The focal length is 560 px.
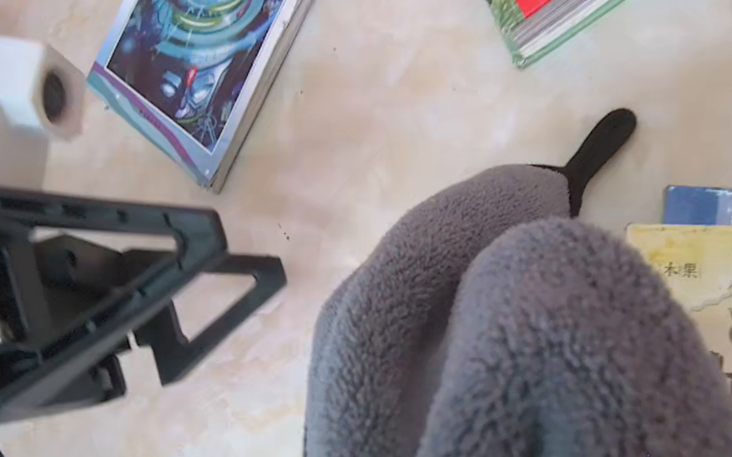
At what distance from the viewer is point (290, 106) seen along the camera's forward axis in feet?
1.298

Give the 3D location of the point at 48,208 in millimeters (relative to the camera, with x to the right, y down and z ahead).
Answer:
(-106, -4, 209)

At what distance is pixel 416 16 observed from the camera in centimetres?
35.5

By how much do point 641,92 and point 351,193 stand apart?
16.8cm

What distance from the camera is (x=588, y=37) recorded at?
0.946 ft

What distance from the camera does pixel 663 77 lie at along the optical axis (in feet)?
0.865

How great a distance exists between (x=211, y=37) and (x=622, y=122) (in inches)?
12.00

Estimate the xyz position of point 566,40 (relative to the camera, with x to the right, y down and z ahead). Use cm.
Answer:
(10.5, -8.9, 29.5)

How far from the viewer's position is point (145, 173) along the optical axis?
462mm

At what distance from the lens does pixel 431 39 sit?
1.127 ft

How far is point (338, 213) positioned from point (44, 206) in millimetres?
170

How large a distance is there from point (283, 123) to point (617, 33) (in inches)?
8.40

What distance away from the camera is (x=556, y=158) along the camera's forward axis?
28.3 centimetres

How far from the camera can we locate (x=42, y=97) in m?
0.271

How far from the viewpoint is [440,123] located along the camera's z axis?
0.326m

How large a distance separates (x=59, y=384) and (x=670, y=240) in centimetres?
23.2

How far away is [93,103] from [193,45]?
4.78 inches

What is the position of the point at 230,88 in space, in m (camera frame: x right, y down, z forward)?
(-0.089, -0.086, 0.420)
